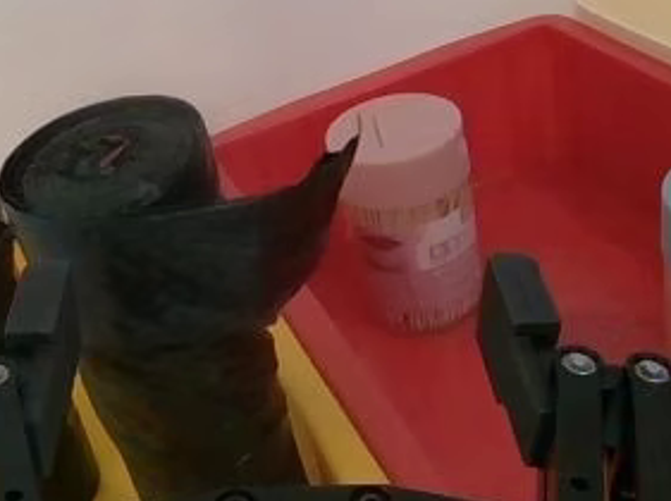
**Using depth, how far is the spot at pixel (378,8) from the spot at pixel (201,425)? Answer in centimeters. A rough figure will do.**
~33 cm

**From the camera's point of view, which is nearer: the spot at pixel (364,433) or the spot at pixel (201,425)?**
the spot at pixel (201,425)

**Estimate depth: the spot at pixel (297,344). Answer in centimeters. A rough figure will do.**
~30 cm

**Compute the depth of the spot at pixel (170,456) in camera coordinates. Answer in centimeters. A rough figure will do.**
~23 cm

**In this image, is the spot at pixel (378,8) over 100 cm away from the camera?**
nope

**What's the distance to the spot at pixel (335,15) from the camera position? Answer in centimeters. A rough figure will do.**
~49 cm

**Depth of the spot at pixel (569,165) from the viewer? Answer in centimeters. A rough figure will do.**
~49 cm

